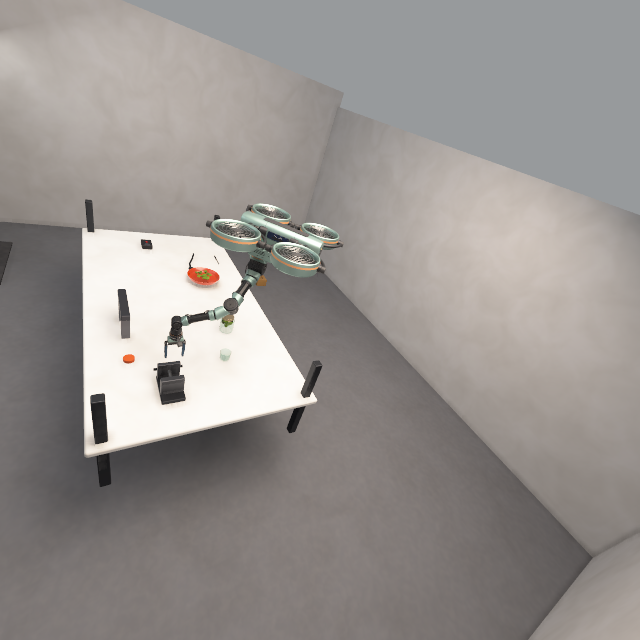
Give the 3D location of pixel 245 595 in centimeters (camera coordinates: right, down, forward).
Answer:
(-42.4, 156.8, 185.8)

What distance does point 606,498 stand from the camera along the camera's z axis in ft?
8.668

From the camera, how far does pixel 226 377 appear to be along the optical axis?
7.033ft

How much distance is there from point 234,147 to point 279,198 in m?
1.097

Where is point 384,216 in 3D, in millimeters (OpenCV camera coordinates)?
(886, -1421, 4483)

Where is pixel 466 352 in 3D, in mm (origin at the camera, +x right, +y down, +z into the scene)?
(1610, 357, 3587)

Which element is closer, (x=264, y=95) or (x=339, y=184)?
(x=264, y=95)

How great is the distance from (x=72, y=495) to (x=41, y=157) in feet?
13.088

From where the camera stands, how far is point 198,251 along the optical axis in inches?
134.84

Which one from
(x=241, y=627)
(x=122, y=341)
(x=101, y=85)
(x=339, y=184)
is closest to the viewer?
(x=241, y=627)

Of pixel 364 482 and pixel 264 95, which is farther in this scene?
pixel 264 95

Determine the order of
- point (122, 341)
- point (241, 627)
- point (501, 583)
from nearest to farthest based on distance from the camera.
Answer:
point (241, 627) < point (122, 341) < point (501, 583)

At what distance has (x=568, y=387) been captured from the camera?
2815 millimetres

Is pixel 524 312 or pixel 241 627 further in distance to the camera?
pixel 524 312

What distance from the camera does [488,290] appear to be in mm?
3345

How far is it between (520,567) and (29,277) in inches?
205.10

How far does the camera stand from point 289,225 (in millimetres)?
2002

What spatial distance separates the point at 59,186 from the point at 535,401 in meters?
5.945

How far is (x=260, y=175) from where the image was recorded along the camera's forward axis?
5.259m

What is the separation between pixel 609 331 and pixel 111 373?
3559 millimetres

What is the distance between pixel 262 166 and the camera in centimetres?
518.7

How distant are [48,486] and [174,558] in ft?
2.945

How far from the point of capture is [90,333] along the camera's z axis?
2.097 m
